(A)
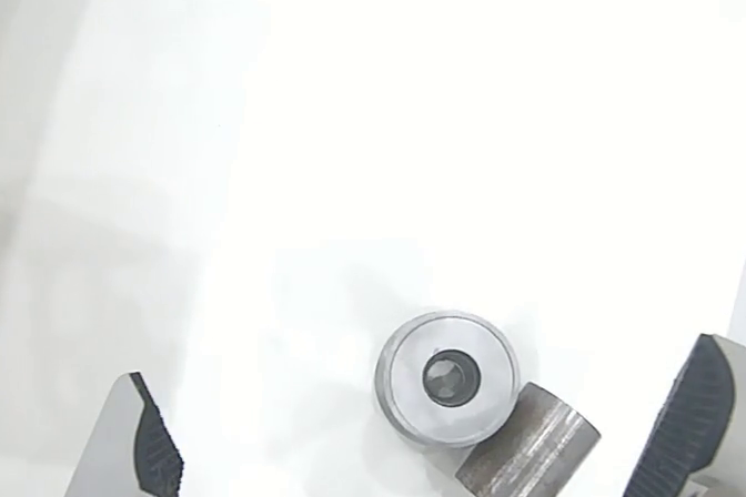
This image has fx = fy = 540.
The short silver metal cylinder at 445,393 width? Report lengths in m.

0.050 m

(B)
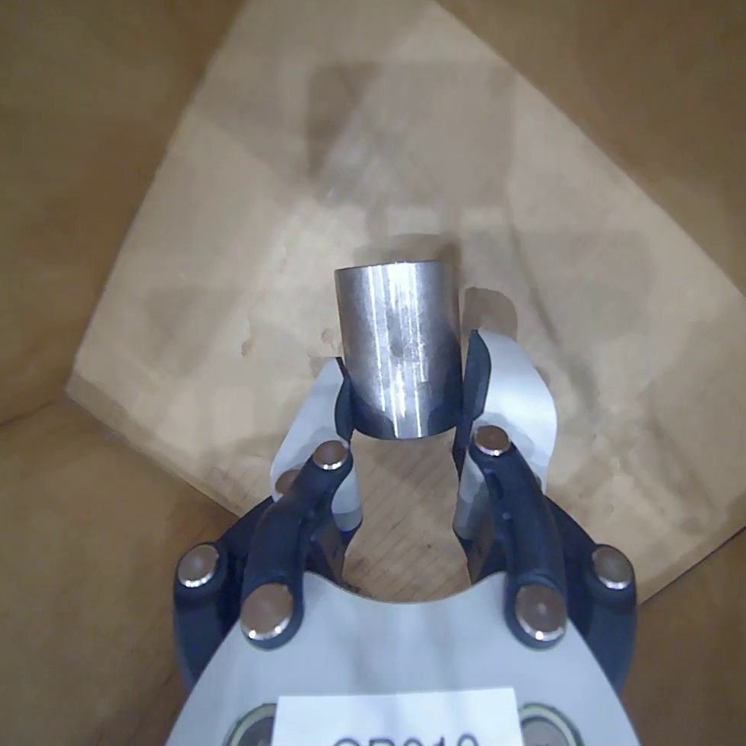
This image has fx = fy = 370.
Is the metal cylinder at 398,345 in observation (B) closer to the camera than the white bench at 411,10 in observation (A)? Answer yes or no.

Yes

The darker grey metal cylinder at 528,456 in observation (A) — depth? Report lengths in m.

0.207 m

